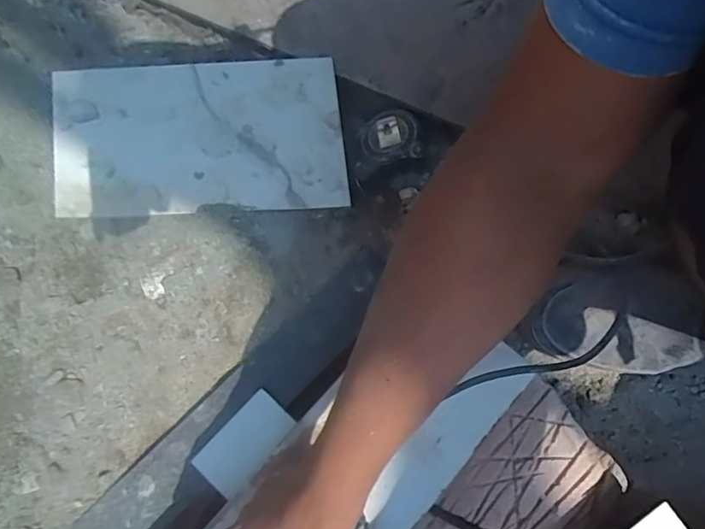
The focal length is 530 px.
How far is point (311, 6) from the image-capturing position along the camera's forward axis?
62.3cm

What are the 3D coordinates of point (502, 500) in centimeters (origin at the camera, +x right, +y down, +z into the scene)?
(12.0, 19.0, 41.9)

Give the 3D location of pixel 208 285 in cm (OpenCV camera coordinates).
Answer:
(-14.3, 2.1, 53.4)

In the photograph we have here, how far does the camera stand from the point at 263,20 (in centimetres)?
61.9

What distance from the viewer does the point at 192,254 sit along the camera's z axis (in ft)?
1.76

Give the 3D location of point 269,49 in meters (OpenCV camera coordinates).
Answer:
(-0.093, -0.243, 0.609)

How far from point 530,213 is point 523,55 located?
0.08 m

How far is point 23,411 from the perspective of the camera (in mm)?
529

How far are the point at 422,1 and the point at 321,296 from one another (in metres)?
0.37

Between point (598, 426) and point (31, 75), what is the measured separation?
0.68 metres

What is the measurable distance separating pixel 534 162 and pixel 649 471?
1.239 ft

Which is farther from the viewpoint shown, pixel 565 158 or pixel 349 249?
pixel 349 249

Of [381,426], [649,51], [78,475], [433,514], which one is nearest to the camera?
[649,51]

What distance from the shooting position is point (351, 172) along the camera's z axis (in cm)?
57.1

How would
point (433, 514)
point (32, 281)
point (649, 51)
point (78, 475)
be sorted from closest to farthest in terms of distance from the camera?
point (649, 51) → point (433, 514) → point (78, 475) → point (32, 281)

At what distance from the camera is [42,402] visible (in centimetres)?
52.4

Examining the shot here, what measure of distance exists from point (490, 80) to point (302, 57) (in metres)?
0.21

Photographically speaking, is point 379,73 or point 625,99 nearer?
point 625,99

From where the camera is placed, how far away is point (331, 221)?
0.54 m

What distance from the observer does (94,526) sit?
1.595 feet

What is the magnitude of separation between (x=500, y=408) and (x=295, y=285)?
22.7 centimetres

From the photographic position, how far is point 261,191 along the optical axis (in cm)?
54.5
